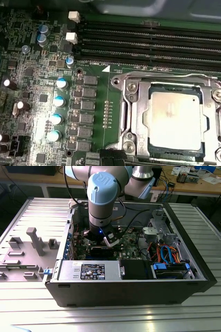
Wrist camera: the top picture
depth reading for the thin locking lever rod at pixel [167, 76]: 18.1 centimetres
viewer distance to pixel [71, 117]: 17.3 centimetres
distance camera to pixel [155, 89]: 18.0 centimetres
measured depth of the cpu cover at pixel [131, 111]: 17.3 centimetres
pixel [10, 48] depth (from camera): 18.5 centimetres
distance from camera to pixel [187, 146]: 16.7 centimetres
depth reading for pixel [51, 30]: 19.1 centimetres
